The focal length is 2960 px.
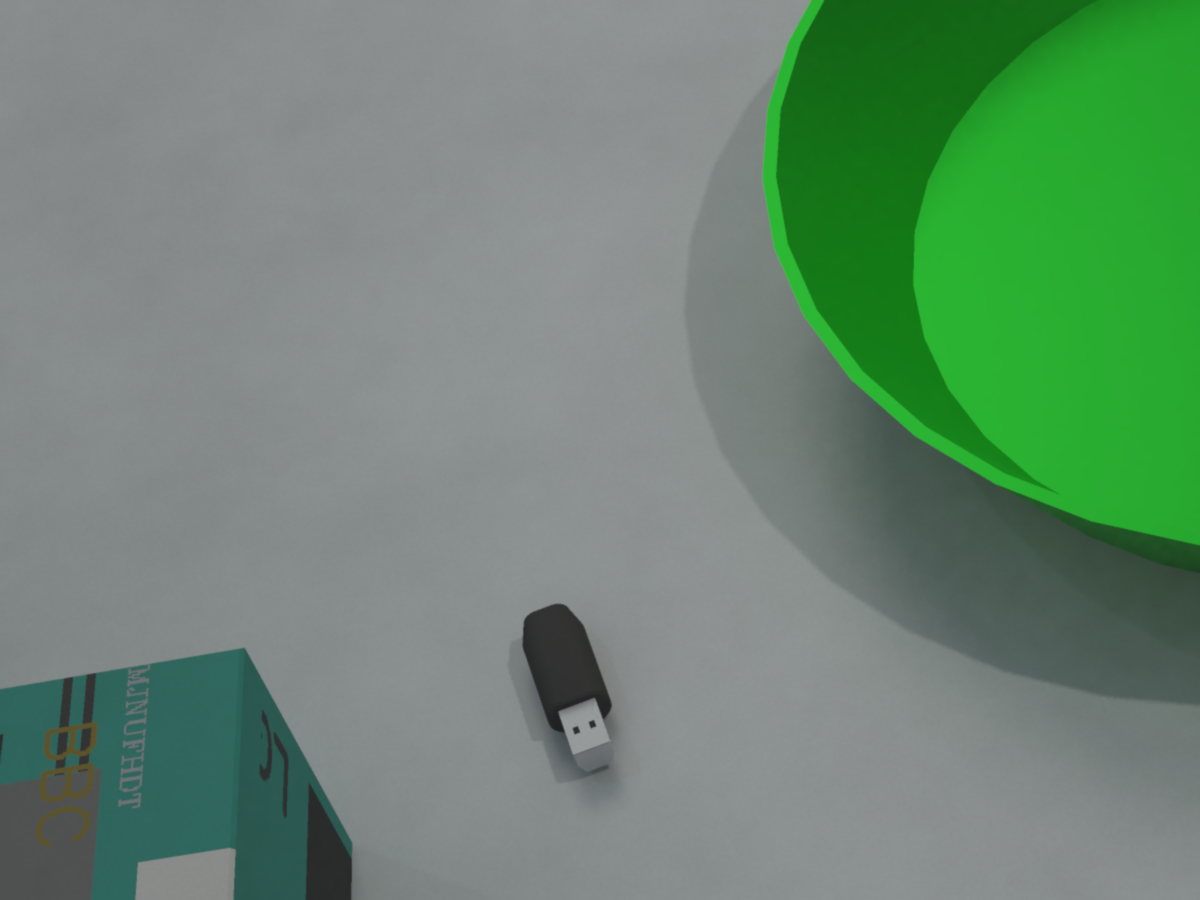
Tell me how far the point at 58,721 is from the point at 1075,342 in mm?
236

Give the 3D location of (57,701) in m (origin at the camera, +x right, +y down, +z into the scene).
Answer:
(-0.102, 0.047, 0.556)

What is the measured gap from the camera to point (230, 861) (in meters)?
0.524

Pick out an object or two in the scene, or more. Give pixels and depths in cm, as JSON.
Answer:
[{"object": "plug", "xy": [569, 682], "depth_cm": 60.9}]

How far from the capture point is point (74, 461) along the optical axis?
69.5 centimetres

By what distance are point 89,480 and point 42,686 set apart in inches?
5.38

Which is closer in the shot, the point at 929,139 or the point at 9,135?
the point at 929,139

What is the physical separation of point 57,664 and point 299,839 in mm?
111

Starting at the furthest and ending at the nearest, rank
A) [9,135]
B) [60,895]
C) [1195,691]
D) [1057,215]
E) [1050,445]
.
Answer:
[9,135], [1057,215], [1050,445], [1195,691], [60,895]

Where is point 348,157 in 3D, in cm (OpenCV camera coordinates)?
(-6.3, -7.3, 73.9)

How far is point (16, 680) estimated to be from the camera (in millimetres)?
657

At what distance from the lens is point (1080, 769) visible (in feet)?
1.908

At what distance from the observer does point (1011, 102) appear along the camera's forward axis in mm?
693

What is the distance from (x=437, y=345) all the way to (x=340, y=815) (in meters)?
0.128

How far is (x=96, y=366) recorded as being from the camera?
713mm

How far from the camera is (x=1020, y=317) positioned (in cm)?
65.2

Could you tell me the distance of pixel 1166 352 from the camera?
2.088 ft
